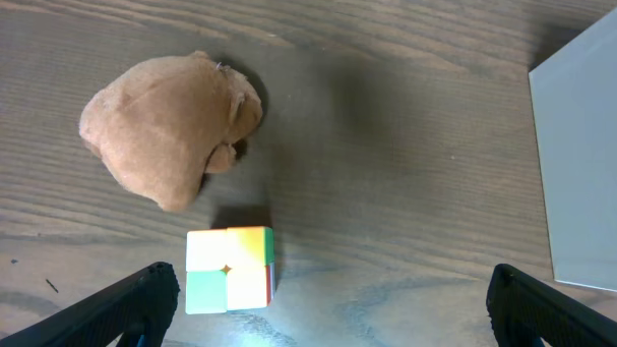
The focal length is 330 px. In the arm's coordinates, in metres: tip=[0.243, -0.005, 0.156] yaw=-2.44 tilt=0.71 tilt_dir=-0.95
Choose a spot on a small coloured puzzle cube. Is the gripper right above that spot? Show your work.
Small coloured puzzle cube: pixel (229, 262)
Where the gripper would land: (310, 260)
Gap right in the picture ≈ -0.052 m
Gap up in the picture ≈ 0.000 m
Picture right, in the arm's axes = (cos(yaw), sin(yaw)) = (cos(-2.44), sin(-2.44)) = (-0.764, -0.645)
Picture up, in the arm's axes = (-sin(yaw), cos(yaw)) = (0.645, -0.764)
Move = gap right * picture right + gap up * picture up = -0.052 * (-0.764, -0.645) + 0.000 * (0.645, -0.764) = (0.040, 0.034) m
Target = tip + move = (0.243, -0.005) + (0.040, 0.034) = (0.283, 0.029) m
Distance to move = sqrt(0.040^2 + 0.034^2) = 0.052 m
Lined up (within 0.02 m)? 0.052 >= 0.02, so no
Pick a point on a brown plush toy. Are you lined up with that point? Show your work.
Brown plush toy: pixel (166, 119)
Where the gripper would land: (310, 260)
Gap right in the picture ≈ -0.088 m
Gap up in the picture ≈ 0.080 m
Picture right, in the arm's axes = (cos(yaw), sin(yaw)) = (cos(-2.44), sin(-2.44)) = (-0.764, -0.645)
Picture up, in the arm's axes = (-sin(yaw), cos(yaw)) = (0.645, -0.764)
Move = gap right * picture right + gap up * picture up = -0.088 * (-0.764, -0.645) + 0.080 * (0.645, -0.764) = (0.119, -0.004) m
Target = tip + move = (0.243, -0.005) + (0.119, -0.004) = (0.362, -0.009) m
Distance to move = sqrt(0.119^2 + (-0.004)^2) = 0.119 m
Lined up (within 0.02 m)? 0.119 >= 0.02, so no
